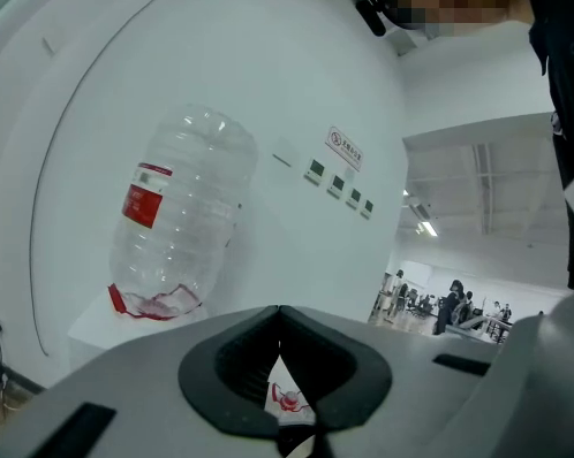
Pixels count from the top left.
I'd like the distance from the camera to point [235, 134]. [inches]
It's roughly 11.7 inches from the lens.
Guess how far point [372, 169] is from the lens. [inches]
34.8 inches or so.
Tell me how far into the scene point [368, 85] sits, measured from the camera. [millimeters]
Point [368, 85] sits about 858 millimeters away.
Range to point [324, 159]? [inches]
About 27.9 inches from the camera.
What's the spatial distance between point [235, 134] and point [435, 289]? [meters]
approx 7.497 meters
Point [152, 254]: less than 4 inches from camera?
No.
